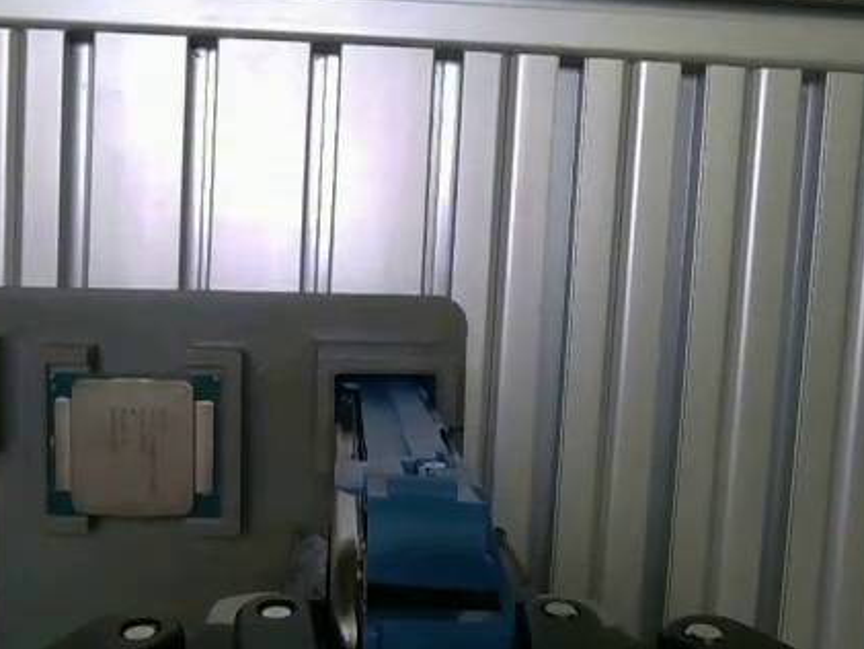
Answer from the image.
A gripper closing on the square chip at pixel <132, 426> needs an opening of about 37 millimetres.
